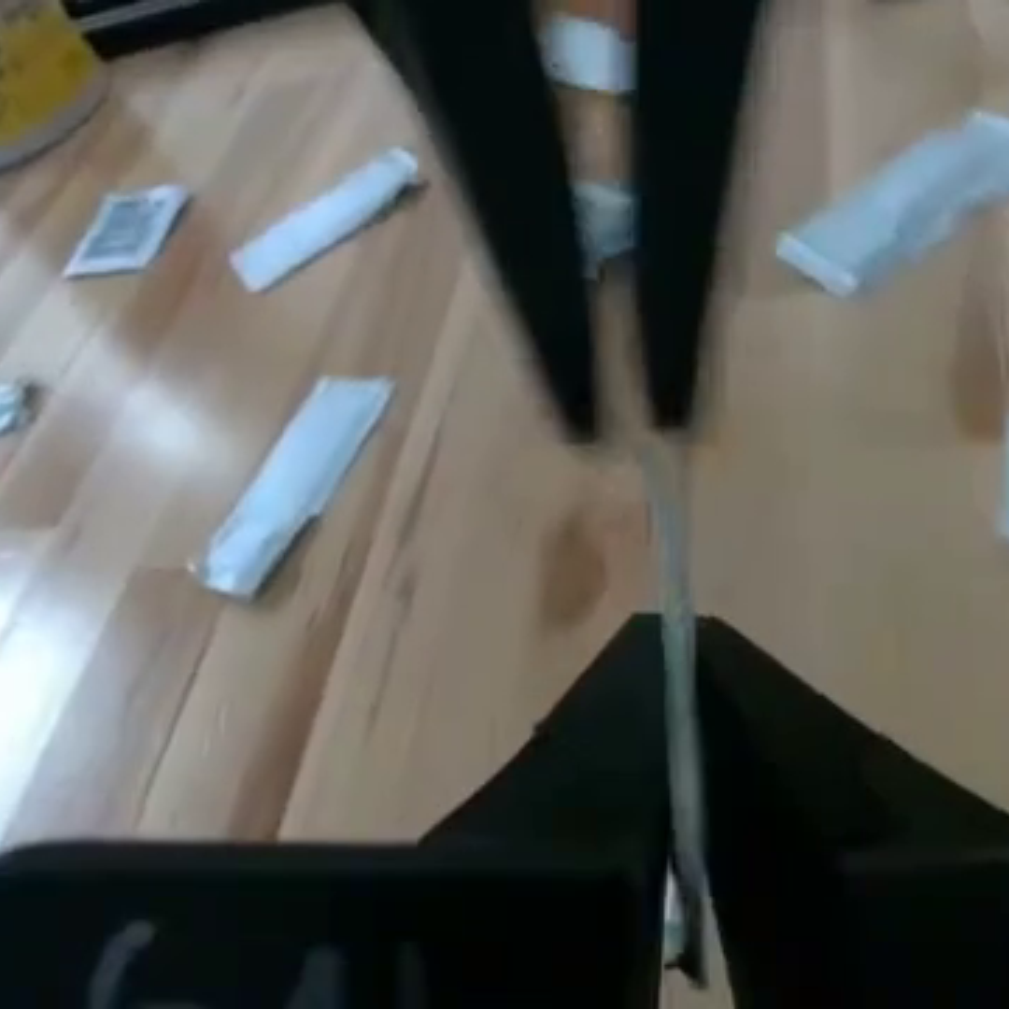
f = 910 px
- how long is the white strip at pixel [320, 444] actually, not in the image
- approx. 3.4 inches
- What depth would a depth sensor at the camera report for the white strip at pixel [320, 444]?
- approx. 12.0 inches
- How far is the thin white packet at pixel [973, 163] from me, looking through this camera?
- approx. 11.8 inches
